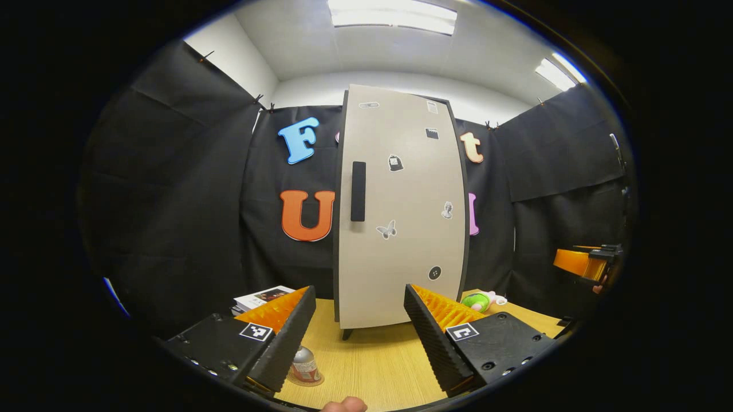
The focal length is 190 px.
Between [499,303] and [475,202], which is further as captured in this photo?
[475,202]

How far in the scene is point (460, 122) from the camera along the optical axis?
3.583 ft

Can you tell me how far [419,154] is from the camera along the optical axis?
1.476 feet

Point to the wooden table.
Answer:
[372, 366]

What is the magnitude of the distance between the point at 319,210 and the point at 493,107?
6.174ft

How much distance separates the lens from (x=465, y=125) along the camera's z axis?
1093 millimetres

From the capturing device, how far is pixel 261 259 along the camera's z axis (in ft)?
2.753

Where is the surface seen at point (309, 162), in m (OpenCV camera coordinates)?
(-0.317, -0.288, 0.982)

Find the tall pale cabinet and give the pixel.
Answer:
(401,229)

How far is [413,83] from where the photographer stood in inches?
48.05

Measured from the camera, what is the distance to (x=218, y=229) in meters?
0.690

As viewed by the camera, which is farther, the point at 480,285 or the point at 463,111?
the point at 463,111

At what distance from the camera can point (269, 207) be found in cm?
87.7

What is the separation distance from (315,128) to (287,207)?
0.600 m

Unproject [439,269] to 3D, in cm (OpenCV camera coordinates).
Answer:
(19.1, 18.3, 41.9)

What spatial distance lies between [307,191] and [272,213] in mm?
230

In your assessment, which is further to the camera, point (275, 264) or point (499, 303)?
point (275, 264)

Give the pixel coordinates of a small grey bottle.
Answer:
(304,366)

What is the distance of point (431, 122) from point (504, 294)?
1.347 meters

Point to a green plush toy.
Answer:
(480,300)

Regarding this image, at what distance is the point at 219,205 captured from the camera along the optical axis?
0.706 m
